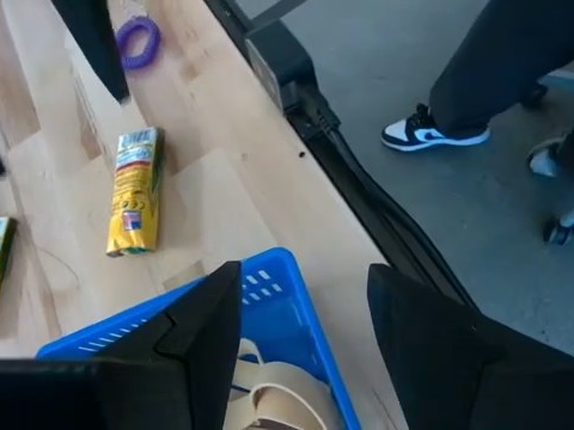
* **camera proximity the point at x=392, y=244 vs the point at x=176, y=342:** the point at x=176, y=342
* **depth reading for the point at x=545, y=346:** 2.5 inches
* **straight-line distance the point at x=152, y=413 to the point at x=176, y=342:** 0.7 inches
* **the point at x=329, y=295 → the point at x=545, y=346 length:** 6.9 inches
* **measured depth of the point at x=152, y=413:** 1.8 inches
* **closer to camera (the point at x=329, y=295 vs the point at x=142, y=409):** the point at x=142, y=409
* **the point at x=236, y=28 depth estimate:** 12.6 inches
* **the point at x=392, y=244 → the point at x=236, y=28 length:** 8.7 inches
